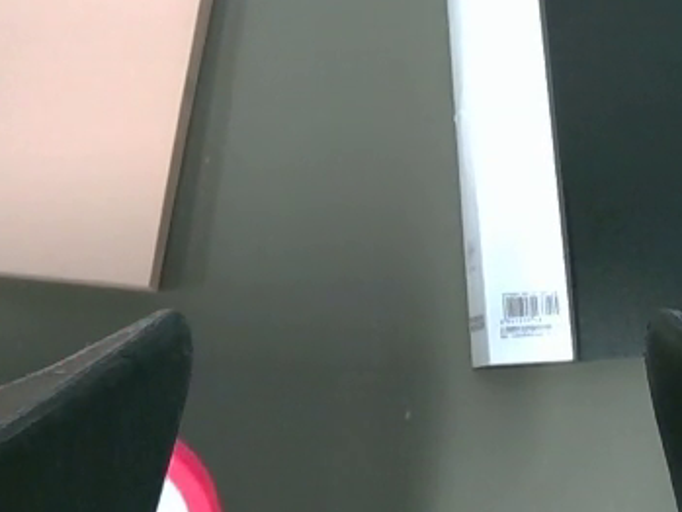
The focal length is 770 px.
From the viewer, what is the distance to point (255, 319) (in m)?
0.38

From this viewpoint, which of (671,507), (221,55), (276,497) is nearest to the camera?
(671,507)

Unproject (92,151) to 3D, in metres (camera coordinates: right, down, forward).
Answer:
(-0.121, -0.052, 0.393)

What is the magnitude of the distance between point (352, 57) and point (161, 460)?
283 millimetres

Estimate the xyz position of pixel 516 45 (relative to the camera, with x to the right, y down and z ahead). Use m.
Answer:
(0.083, -0.099, 0.351)

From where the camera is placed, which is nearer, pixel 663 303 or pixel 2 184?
pixel 663 303

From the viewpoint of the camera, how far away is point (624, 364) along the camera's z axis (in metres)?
0.33

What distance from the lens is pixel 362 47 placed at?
38.5 cm

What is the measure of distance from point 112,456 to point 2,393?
0.02 meters

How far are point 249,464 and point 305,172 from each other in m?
0.14

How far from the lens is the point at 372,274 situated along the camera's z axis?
0.36 m

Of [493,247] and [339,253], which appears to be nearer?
[493,247]

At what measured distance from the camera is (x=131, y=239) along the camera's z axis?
1.233 feet

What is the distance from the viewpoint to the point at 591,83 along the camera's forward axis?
0.34 meters

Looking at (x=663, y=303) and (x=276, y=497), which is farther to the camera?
(x=276, y=497)

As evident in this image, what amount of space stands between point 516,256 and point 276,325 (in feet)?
0.39

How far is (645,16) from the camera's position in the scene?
342 millimetres

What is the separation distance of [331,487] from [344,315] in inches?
3.06

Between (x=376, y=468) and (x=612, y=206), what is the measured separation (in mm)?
159

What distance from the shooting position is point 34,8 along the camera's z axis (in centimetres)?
41.9

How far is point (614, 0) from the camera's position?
0.35m

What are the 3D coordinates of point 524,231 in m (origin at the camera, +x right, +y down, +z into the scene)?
(0.082, -0.011, 0.335)

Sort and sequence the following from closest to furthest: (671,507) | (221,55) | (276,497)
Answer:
(671,507), (276,497), (221,55)
